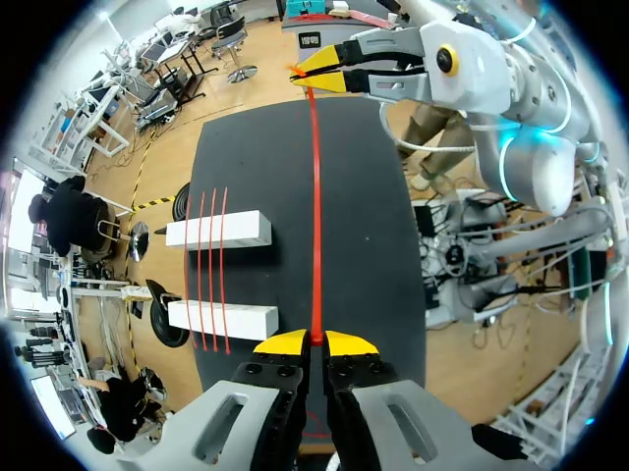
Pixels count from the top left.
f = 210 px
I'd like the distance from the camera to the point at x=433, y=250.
1139 mm.

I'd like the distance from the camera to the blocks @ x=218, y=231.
446 mm.

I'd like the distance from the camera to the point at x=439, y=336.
1168 mm.

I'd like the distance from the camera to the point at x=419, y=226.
1159 mm.

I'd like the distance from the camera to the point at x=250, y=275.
535 mm.

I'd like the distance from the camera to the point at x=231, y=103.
1624 mm.

